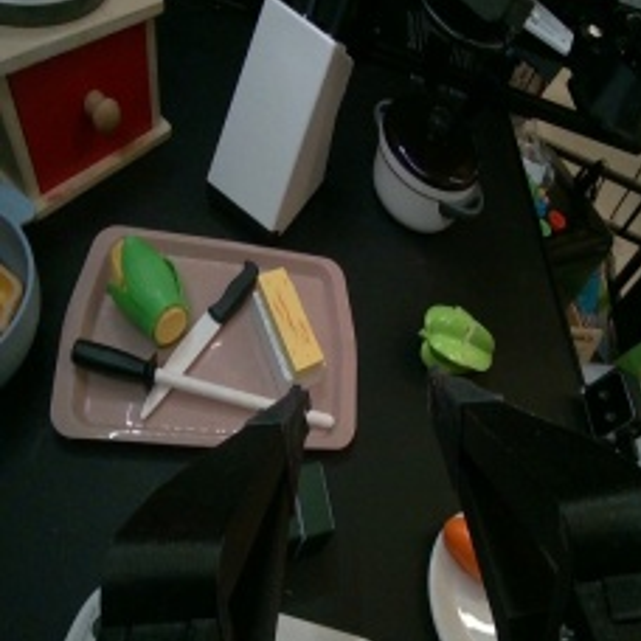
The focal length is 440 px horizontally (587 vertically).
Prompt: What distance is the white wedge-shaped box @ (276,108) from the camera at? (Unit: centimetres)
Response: 40.5 cm

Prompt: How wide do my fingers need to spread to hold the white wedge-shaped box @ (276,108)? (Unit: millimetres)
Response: 99 mm

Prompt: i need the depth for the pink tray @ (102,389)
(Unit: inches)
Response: 13.1 in

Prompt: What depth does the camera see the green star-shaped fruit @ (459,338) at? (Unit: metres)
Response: 0.415 m

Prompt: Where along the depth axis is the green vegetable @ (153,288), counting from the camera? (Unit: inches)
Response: 13.5 in

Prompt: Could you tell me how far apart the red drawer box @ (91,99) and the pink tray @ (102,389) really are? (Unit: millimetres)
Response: 190 mm

